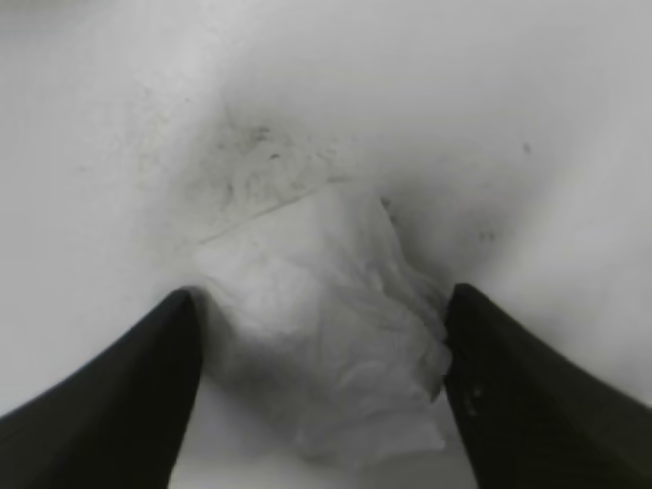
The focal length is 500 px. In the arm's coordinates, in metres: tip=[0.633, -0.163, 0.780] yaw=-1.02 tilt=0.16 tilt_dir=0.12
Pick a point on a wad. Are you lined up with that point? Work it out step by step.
Wad: pixel (327, 325)
Where the gripper would land: (323, 330)
Gap right in the picture ≈ -0.001 m
Gap up in the picture ≈ 0.011 m
Picture right, in the arm's axes = (cos(yaw), sin(yaw)) = (cos(-1.02), sin(-1.02)) = (0.523, -0.852)
Picture up, in the arm's axes = (-sin(yaw), cos(yaw)) = (0.852, 0.523)
Move = gap right × picture right + gap up × picture up = -0.001 × (0.523, -0.852) + 0.011 × (0.852, 0.523) = (0.009, 0.007) m
New position = tip + move = (0.633, -0.163) + (0.009, 0.007) = (0.642, -0.156) m
Length of the move = √(0.009² + 0.007²) = 0.011 m
Lined up (within 0.02 m)? 0.011 < 0.02, so yes
